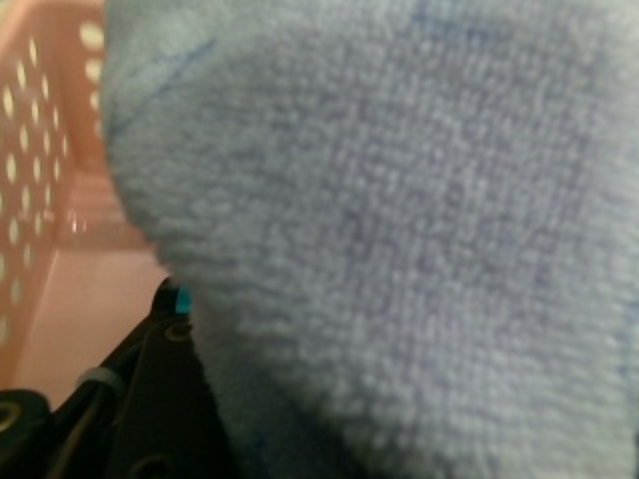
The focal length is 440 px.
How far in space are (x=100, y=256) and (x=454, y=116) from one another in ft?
0.635

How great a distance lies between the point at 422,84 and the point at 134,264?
186 mm

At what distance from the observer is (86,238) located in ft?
0.674

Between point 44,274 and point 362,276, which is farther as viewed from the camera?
point 44,274

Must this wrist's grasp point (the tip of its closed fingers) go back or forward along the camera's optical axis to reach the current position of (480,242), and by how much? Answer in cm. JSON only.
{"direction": "back", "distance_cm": 6.4}

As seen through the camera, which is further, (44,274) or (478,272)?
(44,274)

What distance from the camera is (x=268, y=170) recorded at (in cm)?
4.9

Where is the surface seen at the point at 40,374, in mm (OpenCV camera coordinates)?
(-108, 52, 168)

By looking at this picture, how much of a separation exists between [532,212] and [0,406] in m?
0.075

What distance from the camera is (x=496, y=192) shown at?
49mm

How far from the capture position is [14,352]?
0.166 meters

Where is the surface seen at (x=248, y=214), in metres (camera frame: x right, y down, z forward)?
(-0.008, -0.003, 0.050)

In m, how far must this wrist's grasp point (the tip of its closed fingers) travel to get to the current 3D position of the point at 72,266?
0.148

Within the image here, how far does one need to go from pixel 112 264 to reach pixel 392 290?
0.185 meters

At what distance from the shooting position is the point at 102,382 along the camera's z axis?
70 mm

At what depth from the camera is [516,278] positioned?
5.0cm

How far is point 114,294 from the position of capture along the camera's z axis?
0.193 metres

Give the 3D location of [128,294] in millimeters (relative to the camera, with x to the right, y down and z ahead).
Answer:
(-86, 25, 195)

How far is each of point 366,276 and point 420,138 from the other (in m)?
0.017

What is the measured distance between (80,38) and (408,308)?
0.619 feet

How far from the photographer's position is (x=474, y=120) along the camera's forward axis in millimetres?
50

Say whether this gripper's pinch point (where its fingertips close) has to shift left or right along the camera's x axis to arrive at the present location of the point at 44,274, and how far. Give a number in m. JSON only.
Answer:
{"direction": "left", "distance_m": 0.130}

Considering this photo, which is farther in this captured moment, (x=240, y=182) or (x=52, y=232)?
(x=52, y=232)

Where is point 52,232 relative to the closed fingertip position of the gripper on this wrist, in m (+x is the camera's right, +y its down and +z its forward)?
(-0.130, -0.011, 0.081)

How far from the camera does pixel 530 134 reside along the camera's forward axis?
1.96 inches
